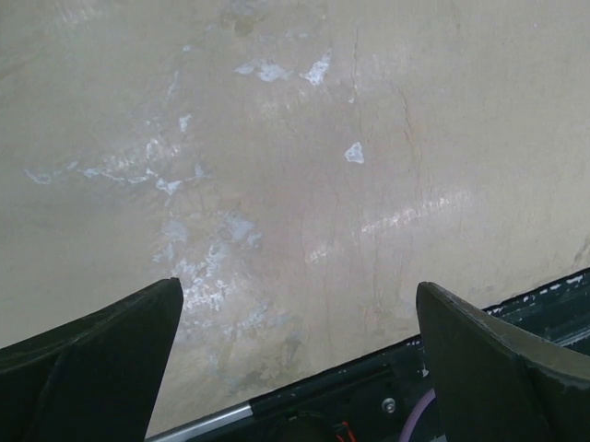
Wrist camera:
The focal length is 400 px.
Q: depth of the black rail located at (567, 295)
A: Approximately 37.9 cm
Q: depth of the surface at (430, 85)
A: Approximately 32.0 cm
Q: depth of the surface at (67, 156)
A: Approximately 29.0 cm
